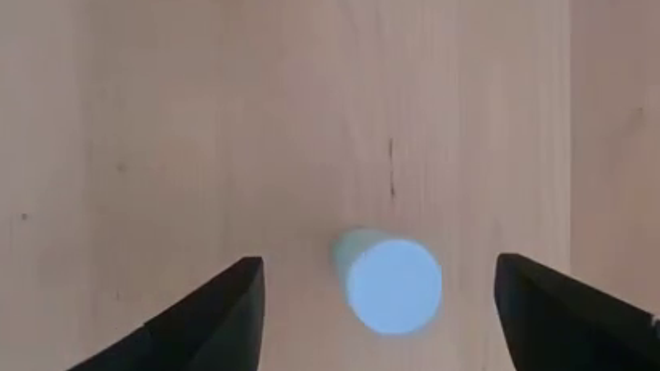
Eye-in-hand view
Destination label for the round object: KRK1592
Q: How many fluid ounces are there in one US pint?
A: 16 US fluid ounces
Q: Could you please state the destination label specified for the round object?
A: The destination label specified for the round object is KRK1592.
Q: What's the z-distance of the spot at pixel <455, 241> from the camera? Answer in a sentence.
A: The range from the camera to the spot at pixel <455, 241> is 8.1 inches.
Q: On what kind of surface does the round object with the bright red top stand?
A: The round object's top is pale blue rather than bright red, and it stands on a wooden surface.
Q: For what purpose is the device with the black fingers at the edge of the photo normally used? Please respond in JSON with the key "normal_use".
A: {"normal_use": "grasping and holding objects"}
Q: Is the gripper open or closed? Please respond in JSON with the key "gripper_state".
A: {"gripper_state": "open"}
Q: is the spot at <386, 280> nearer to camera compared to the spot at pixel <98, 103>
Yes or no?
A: Yes
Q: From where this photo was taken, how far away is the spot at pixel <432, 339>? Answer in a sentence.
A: The distance from the camera to the spot at pixel <432, 339> comes out to 8.1 inches.
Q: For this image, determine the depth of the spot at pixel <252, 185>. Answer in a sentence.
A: The depth of the spot at pixel <252, 185> is 7.9 inches.
